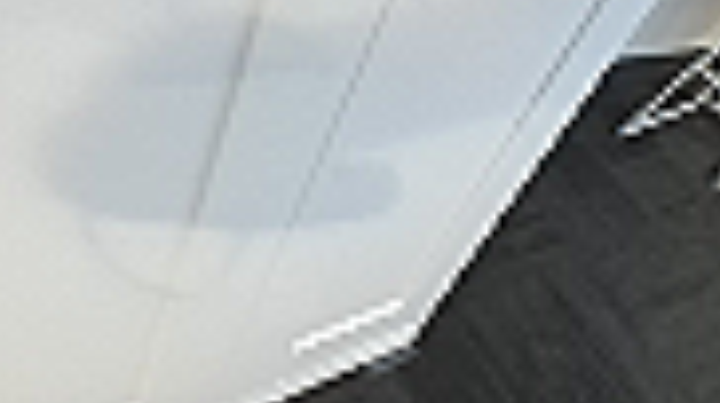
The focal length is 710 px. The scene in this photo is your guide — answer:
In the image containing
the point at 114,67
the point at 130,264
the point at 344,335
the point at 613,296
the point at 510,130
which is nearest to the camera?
the point at 114,67

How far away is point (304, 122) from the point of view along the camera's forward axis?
0.632m

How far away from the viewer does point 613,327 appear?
1471mm

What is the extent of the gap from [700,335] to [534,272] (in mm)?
428

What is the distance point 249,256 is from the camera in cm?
76.0

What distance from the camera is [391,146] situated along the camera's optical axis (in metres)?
0.734

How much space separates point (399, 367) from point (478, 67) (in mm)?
698

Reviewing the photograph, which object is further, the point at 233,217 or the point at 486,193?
the point at 486,193

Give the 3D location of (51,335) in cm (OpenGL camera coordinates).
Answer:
(-27.1, -11.9, -68.3)

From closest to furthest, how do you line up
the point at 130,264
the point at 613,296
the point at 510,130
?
the point at 130,264 < the point at 510,130 < the point at 613,296

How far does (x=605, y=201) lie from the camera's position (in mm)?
1754

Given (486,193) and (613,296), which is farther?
(613,296)

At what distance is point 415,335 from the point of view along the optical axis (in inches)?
51.20

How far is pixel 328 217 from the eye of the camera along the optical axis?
0.786 metres

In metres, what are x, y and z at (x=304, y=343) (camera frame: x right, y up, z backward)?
(-0.074, -0.201, -1.032)

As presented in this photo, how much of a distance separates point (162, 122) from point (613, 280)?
1279mm

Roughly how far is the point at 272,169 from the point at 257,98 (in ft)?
0.327

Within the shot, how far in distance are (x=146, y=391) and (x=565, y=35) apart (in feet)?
2.050

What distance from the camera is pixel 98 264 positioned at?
63.6 cm

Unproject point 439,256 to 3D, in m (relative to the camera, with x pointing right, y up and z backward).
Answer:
(0.119, -0.082, -1.044)

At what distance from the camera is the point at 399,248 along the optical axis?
952 millimetres

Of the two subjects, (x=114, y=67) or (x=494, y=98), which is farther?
(x=494, y=98)

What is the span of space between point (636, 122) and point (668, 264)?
0.543 meters
